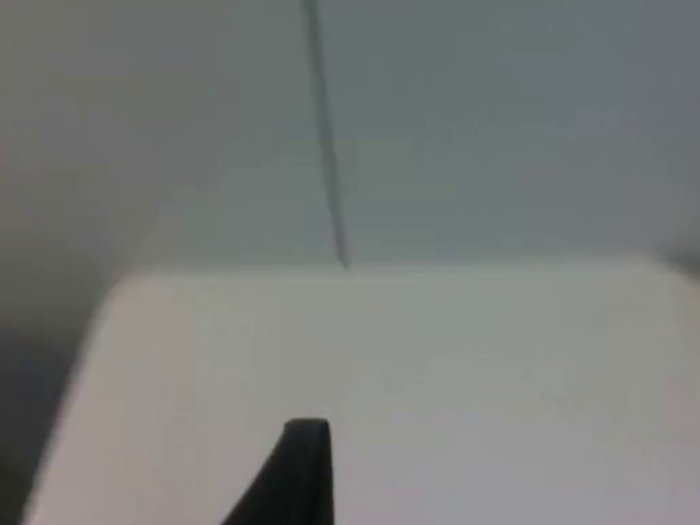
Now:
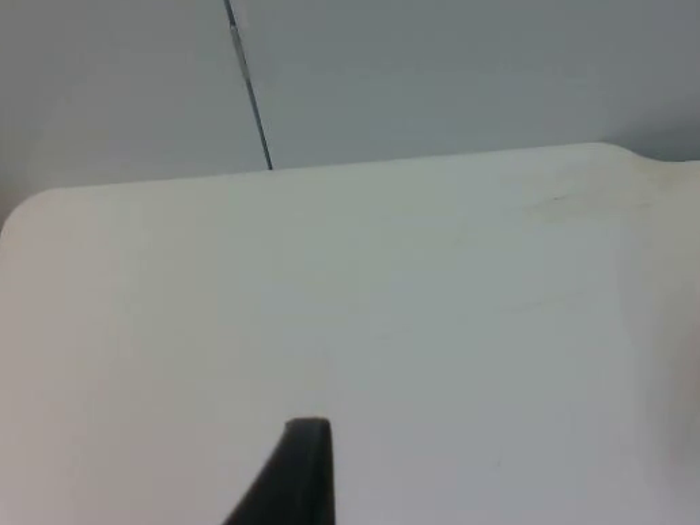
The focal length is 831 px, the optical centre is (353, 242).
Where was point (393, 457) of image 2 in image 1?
[412, 493]
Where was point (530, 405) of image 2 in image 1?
[539, 445]
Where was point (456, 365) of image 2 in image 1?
[470, 405]
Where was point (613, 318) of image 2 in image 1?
[616, 362]
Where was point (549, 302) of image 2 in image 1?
[557, 345]
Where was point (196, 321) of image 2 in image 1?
[230, 361]
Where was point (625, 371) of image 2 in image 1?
[627, 413]
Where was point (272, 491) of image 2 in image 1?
on the gripper
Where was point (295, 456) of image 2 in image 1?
on the gripper
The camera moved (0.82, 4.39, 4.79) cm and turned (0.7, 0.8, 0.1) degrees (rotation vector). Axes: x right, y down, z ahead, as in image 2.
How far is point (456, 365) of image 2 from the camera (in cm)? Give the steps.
Same point in image 1: (470, 405)
Lens distortion: small
Corrected for the turn = (470, 405) rotated by (-0.7, -0.8, -0.1) degrees = (459, 415)
Disparity in y = 415 - 365 = 50 px
Pixels from centre = 415 - 242 = 173 px
Depth = (focal length * move down - pixels from centre * move ahead) / disparity = (831 * 4.39 - 173 * 4.79) / 50 = (3648.09 - 828.67) / 50 = 2819.42 / 50 = 56.4 cm
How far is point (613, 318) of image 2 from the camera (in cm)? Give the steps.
Same point in image 1: (616, 362)
Lens distortion: small
Corrected for the turn = (616, 362) rotated by (-0.7, -0.8, -0.1) degrees = (604, 371)
Disparity in y = 371 - 318 = 53 px
Pixels from centre = 371 - 242 = 129 px
Depth = (focal length * move down - pixels from centre * move ahead) / disparity = (831 * 4.39 - 129 * 4.79) / 53 = (3648.09 - 617.91) / 53 = 3030.18 / 53 = 57.2 cm
